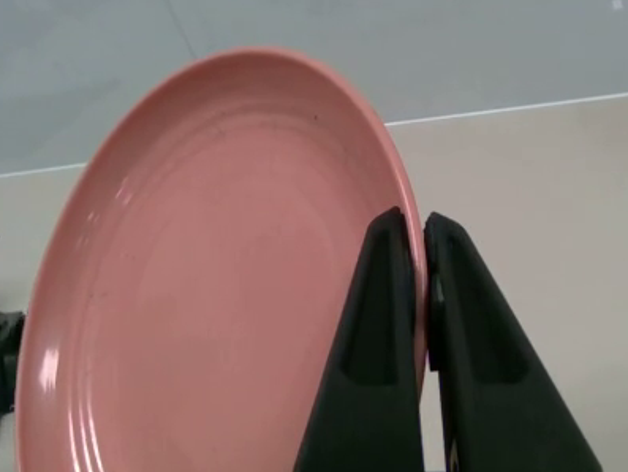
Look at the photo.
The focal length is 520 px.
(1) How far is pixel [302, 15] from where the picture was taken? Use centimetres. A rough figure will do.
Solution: 72 centimetres.
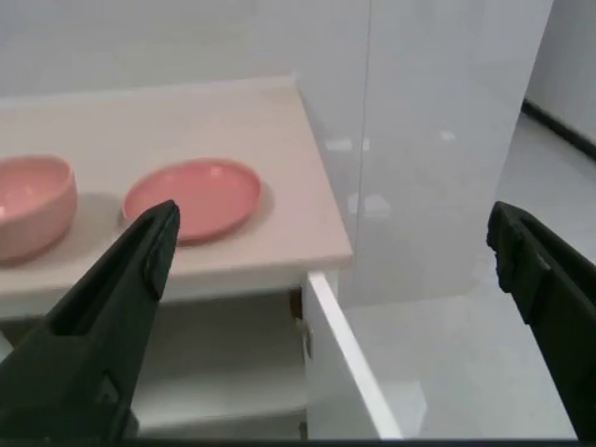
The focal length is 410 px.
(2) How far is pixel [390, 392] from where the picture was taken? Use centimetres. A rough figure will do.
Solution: 102 centimetres.
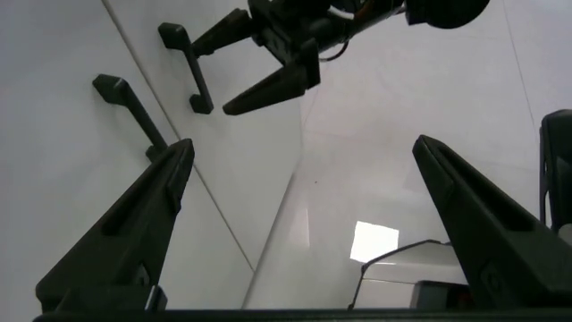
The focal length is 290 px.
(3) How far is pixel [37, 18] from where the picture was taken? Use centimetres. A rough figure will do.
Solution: 18 centimetres.
